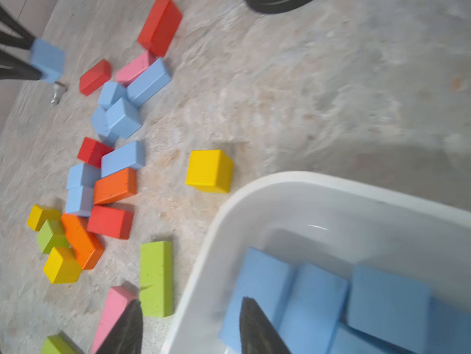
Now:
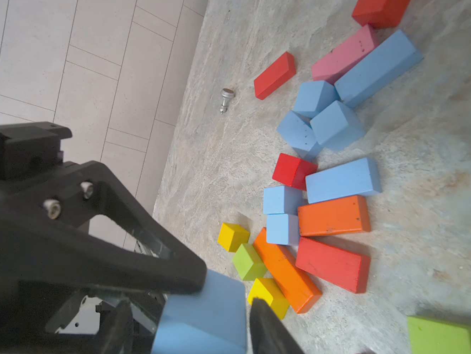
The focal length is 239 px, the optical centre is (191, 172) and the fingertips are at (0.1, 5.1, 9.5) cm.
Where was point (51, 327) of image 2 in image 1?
out of view
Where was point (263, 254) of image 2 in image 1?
[66, 227]
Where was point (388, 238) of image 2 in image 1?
[144, 197]
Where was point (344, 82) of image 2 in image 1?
[131, 87]
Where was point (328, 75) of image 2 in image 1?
[123, 81]
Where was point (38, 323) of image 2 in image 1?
out of view
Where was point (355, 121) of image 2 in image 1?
[134, 115]
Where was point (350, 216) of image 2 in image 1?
[122, 182]
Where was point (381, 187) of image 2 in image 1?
[144, 162]
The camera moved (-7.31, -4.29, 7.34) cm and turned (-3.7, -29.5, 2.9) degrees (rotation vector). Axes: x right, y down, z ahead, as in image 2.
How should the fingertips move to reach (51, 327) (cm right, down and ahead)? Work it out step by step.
Match in image 1: out of view, so can't triangulate
Depth by eye ~ 11.1 cm
Right of the camera ~ -6.5 cm
Down from the camera ~ 6.7 cm
From the fingertips = (right, down, depth) - fingertips = (-6.5, 6.7, 11.1) - (0.1, 5.1, 9.5) = (-6.6, 1.6, 1.6) cm
Between the fingers? no
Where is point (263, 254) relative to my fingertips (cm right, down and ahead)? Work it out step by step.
Match in image 1: (66, 227)
Lens distortion: small
With the camera's turn undone = (66, 227) rotated by (3.7, 29.5, -2.9) degrees = (202, 208)
Disparity in x = 202 - 263 = -61 px
Pixels from centre = 202 - 191 = 11 px
Depth = (focal length * move right - pixels from centre * move ahead) / disparity = (239 * (-7.31) - 11 * 7.34) / (-61) = (-1747.09 - 80.74) / (-61) = -1827.83 / (-61) = 30.0 cm
Right of the camera ~ 9.1 cm
Down from the camera ~ 9.5 cm
From the fingertips = (right, down, depth) - fingertips = (9.1, 9.5, 30.0) - (0.1, 5.1, 9.5) = (9.0, 4.4, 20.5) cm
Between the fingers? no
